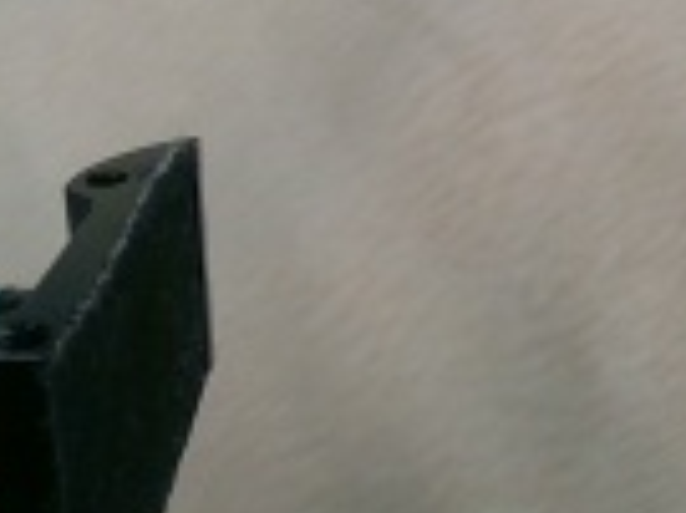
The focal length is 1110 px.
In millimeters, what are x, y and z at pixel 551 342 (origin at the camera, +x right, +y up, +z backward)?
(30, -12, -159)

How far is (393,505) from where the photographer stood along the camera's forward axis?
0.490 feet

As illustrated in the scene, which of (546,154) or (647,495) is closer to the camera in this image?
(647,495)

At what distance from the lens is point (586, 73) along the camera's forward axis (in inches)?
7.18

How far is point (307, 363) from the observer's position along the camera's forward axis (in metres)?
0.159

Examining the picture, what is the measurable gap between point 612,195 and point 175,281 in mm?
95

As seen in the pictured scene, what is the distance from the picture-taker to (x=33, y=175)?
6.94 inches

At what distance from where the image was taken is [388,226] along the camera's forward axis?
170 mm

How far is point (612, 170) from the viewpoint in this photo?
17.3 centimetres

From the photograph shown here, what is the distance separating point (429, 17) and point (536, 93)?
0.078 feet

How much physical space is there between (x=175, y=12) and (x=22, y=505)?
0.440 ft

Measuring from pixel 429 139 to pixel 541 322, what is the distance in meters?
0.036

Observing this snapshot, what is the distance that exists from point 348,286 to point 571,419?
0.037 metres

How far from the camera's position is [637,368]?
0.157m

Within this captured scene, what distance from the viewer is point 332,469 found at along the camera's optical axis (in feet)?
0.499

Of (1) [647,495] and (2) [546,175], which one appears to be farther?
(2) [546,175]

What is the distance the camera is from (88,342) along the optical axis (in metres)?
0.075

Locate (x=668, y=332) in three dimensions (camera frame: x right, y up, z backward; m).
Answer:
(0.047, -0.011, -0.160)

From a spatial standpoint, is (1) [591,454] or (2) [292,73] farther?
(2) [292,73]

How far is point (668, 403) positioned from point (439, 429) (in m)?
0.032

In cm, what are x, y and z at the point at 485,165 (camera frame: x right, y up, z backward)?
(2.3, 1.5, -17.4)
